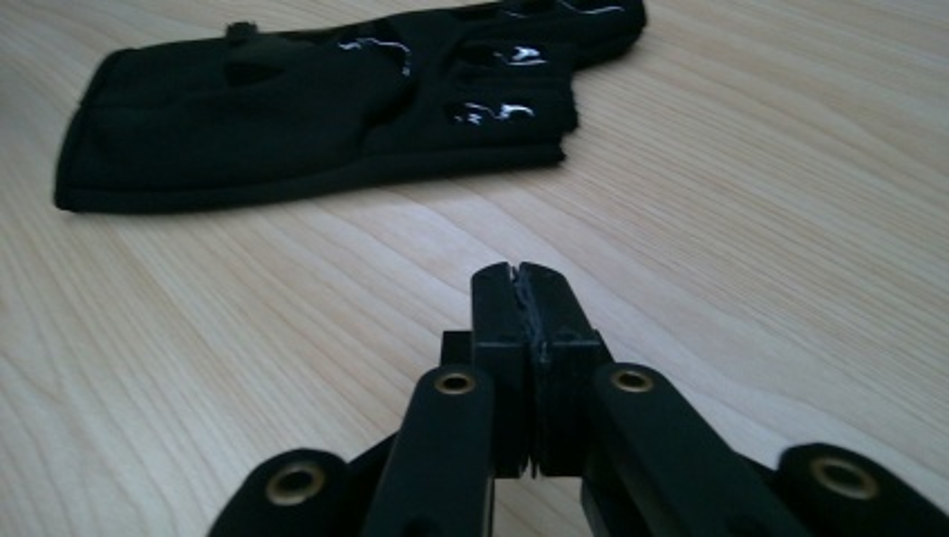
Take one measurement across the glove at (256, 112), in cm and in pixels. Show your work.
Real size ≈ 18.1 cm
Endpoints: (68, 130), (572, 84)
Apparent size = √((572 − 68)² + (130 − 84)²) = 506 px
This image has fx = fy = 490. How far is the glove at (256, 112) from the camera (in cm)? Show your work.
Distance from the camera = focal length × real size ÷ apparent size = 490 × 18.1 ÷ 506 = 17.5 cm
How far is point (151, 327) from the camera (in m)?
0.146
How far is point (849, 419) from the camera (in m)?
0.119
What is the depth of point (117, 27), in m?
0.237
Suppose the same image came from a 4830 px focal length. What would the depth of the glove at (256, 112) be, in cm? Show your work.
Distance from the camera = focal length × real size ÷ apparent size = 4830 × 18.1 ÷ 506 = 172.8 cm
